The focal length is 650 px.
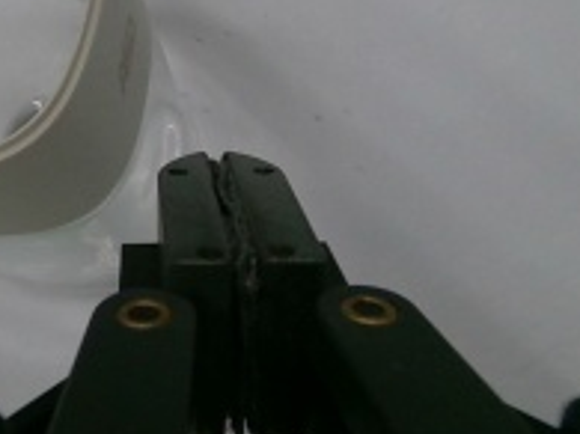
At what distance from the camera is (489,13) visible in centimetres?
23.8

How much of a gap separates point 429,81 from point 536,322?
83 millimetres

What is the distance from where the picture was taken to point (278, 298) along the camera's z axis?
7.9 centimetres

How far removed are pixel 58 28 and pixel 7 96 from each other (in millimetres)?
35

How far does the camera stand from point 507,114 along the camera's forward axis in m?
0.23

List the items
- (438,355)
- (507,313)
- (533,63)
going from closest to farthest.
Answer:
1. (438,355)
2. (507,313)
3. (533,63)

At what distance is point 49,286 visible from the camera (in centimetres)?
20.8

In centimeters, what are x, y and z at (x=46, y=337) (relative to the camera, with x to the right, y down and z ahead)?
(-7.9, 4.0, 20.4)

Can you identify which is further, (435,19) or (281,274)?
(435,19)

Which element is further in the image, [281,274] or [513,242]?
[513,242]

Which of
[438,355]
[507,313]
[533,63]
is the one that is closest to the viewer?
[438,355]

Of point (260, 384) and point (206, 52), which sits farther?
point (206, 52)

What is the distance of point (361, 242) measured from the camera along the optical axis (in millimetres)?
213

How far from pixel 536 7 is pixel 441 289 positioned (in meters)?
0.11

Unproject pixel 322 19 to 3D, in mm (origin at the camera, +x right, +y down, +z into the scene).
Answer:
(11, -73, 239)

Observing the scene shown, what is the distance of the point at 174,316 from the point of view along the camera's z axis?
7.0 centimetres

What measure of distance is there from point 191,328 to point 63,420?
0.059 ft

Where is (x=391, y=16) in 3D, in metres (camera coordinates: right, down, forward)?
(0.035, -0.073, 0.239)

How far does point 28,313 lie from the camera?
0.675ft

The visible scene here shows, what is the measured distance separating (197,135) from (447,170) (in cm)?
8.3

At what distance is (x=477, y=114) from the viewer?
22.7cm

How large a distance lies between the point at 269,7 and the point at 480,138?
8.8cm

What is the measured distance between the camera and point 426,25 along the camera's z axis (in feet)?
0.78
